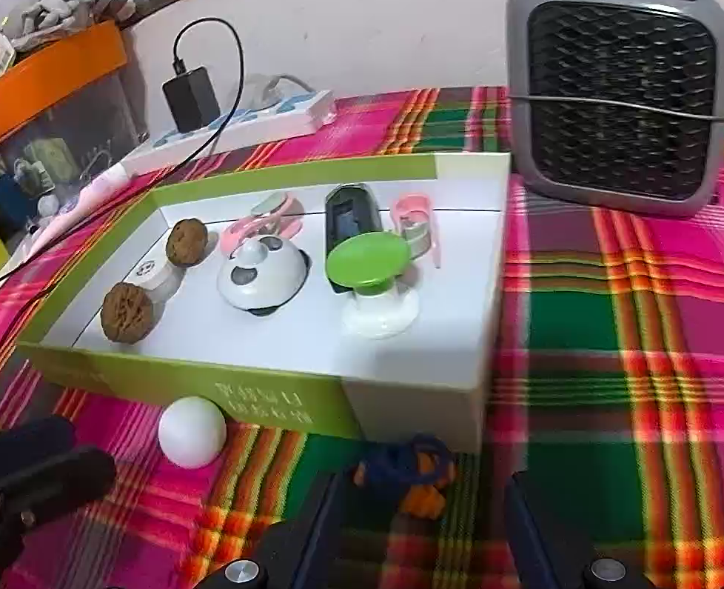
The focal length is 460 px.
Operator: From this vantage point, how far off is the grey heater located at (619,95) (metres)?
Robot: The photo places the grey heater located at (619,95) at a depth of 0.177 m.
Operator: From this vantage point, how far off is the spot at pixel (696,367) (metres)?
Robot: The photo places the spot at pixel (696,367) at a depth of 0.135 m.
Operator: From this vantage point, how far off is the spot at pixel (436,565) (metres)?
Robot: The photo places the spot at pixel (436,565) at a depth of 0.109 m.
Operator: From this vantage point, how far off is the spot at pixel (577,496) (metres)?
Robot: The photo places the spot at pixel (577,496) at a depth of 0.113 m.
Operator: From this vantage point, how far off is the spot at pixel (130,453) (metres)?
Robot: The photo places the spot at pixel (130,453) at a depth of 0.165 m.
